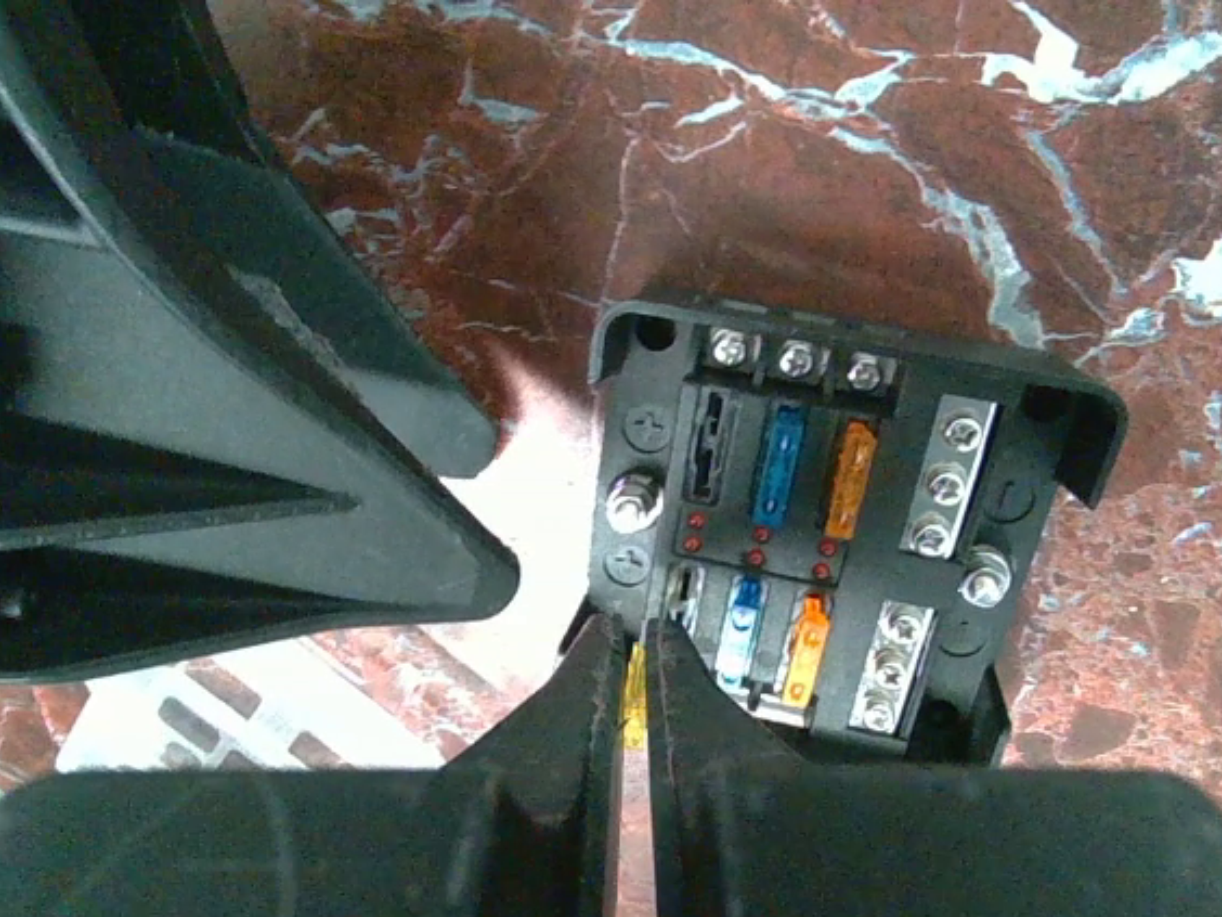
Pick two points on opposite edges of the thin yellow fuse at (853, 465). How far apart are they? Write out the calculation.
True size ≈ 2.1 cm
Opposite edges: (837, 539), (864, 420)
Apparent size = √((864 − 837)² + (539 − 420)²) = 122 px
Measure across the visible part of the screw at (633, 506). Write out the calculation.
True size ≈ 1.2 cm
Opposite edges: (633, 473), (633, 532)
Apparent size = 532 − 473 = 59 px
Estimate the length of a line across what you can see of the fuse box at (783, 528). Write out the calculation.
True size ≈ 8.5 cm
Opposite edges: (596, 498), (1028, 569)
Apparent size = √((1028 − 596)² + (569 − 498)²) = 438 px
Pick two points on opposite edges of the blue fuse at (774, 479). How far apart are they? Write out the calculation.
True size ≈ 2.1 cm
Opposite edges: (765, 525), (791, 406)
Apparent size = √((791 − 765)² + (525 − 406)²) = 122 px
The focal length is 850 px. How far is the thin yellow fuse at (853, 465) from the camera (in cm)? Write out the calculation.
Distance from the camera = focal length × true size ÷ apparent size = 850 × 2.1 ÷ 122 = 14.6 cm
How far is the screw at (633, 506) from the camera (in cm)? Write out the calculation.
Distance from the camera = focal length × true size ÷ apparent size = 850 × 1.2 ÷ 59 = 17.3 cm
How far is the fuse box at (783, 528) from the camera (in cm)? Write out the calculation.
Distance from the camera = focal length × true size ÷ apparent size = 850 × 8.5 ÷ 438 = 16.5 cm
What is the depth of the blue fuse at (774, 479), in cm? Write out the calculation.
Distance from the camera = focal length × true size ÷ apparent size = 850 × 2.1 ÷ 122 = 14.6 cm
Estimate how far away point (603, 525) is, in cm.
17.7
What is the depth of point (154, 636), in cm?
12.2
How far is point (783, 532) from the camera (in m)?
0.16
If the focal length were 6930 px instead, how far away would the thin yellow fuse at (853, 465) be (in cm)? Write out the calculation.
Distance from the camera = focal length × true size ÷ apparent size = 6930 × 2.1 ÷ 122 = 119.3 cm
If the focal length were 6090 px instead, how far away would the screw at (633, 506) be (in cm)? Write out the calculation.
Distance from the camera = focal length × true size ÷ apparent size = 6090 × 1.2 ÷ 59 = 123.9 cm
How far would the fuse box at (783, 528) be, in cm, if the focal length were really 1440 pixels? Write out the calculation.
Distance from the camera = focal length × true size ÷ apparent size = 1440 × 8.5 ÷ 438 = 27.9 cm
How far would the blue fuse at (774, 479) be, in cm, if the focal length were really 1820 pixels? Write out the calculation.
Distance from the camera = focal length × true size ÷ apparent size = 1820 × 2.1 ÷ 122 = 31.3 cm
